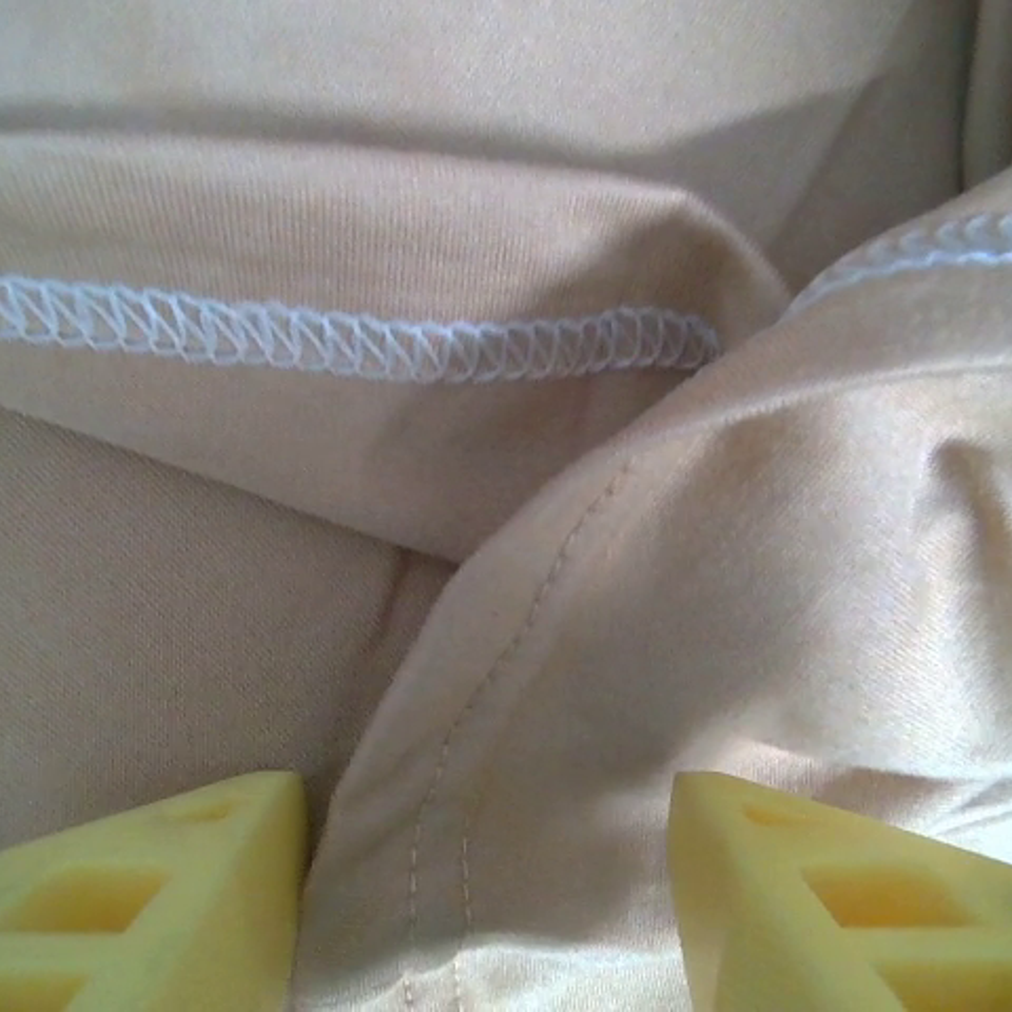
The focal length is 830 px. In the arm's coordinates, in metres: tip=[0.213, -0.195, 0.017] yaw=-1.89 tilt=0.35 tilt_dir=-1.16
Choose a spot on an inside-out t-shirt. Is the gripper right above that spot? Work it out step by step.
Inside-out t-shirt: at (802, 593)
Spot straight below the gripper: (485, 817)
Error right in the image ≈ 0.030 m
Error up in the image ≈ 0.028 m
Image right, in the arm's axes = (cos(yaw), sin(yaw)) = (cos(-1.89), sin(-1.89)) = (-0.314, -0.949)
Image up, in the arm's axes = (-sin(yaw), cos(yaw)) = (0.949, -0.314)
Move = error right × image right + error up × image up = 0.030 × (-0.314, -0.949) + 0.028 × (0.949, -0.314) = (0.017, -0.037) m
Goal = tip + move = (0.213, -0.195) + (0.017, -0.037) = (0.230, -0.232) m
Distance to move = √(0.017² + (-0.037)²) = 0.041 m
Lined up (within 0.02 m)? 0.041 ≥ 0.02, so no
